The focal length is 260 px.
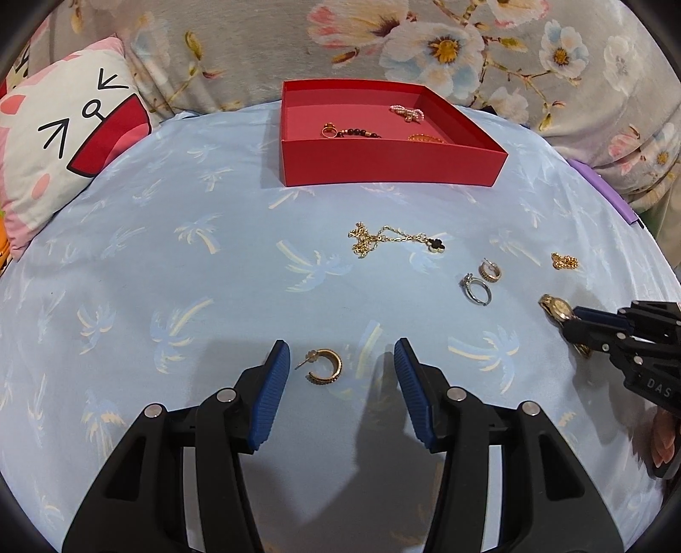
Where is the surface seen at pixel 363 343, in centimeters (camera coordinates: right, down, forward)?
(1.2, 3.6, 13.3)

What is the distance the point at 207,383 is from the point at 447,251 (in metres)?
0.180

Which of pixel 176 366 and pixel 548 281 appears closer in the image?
pixel 176 366

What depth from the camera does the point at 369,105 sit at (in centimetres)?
37.7

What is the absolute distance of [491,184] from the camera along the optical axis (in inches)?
10.29

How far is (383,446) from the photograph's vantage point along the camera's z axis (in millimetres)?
98

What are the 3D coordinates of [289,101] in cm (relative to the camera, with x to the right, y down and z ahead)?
(-8.4, -28.4, 35.0)

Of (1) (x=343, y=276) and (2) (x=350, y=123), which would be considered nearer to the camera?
(1) (x=343, y=276)

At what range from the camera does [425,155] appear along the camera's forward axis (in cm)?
22.1

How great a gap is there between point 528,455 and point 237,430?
83 mm

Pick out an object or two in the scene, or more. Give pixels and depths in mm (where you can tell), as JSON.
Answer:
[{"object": "silver ring", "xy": [476, 289]}, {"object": "cat pillow", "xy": [55, 145]}, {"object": "red box", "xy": [392, 164], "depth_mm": 227}, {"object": "gold hoop earring", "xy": [326, 366]}, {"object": "black clover pendant", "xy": [436, 245], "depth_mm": 185}, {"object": "watch", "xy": [556, 307], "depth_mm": 144}]

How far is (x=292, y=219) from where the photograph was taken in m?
0.199

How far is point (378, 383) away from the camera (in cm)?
11.9

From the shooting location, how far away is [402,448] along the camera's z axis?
0.097 m

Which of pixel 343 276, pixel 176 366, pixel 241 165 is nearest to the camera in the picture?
pixel 176 366

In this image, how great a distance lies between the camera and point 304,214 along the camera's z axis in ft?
0.666

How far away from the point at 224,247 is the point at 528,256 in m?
0.251

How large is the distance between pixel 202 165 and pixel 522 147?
0.518m
